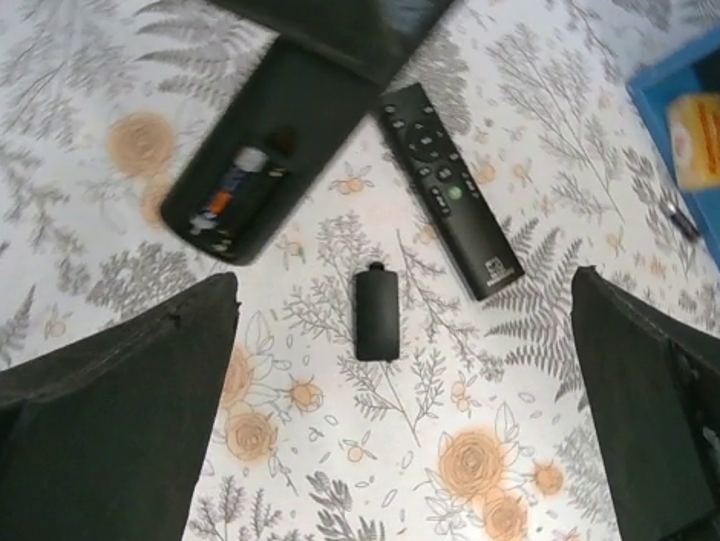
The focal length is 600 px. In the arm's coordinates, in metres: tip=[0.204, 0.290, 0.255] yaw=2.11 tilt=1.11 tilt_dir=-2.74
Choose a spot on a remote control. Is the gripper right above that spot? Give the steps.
Remote control: at (417, 137)
Going straight down, the gripper lands at: (302, 319)
Gap right in the image: about 0.069 m
Gap up in the image: about 0.119 m
Image right, in the arm's axes = (cos(yaw), sin(yaw)) = (cos(2.11), sin(2.11)) = (-0.513, 0.858)
Image up, in the arm's axes = (-sin(yaw), cos(yaw)) = (-0.858, -0.513)
Move = gap right * image right + gap up * image up = 0.069 * (-0.513, 0.858) + 0.119 * (-0.858, -0.513) = (-0.137, -0.002) m
New position = tip + move = (0.204, 0.290) + (-0.137, -0.002) = (0.067, 0.288) m
Length of the move = sqrt((-0.137)^2 + (-0.002)^2) = 0.137 m
Lined up (within 0.02 m)? 0.137 >= 0.02, so no
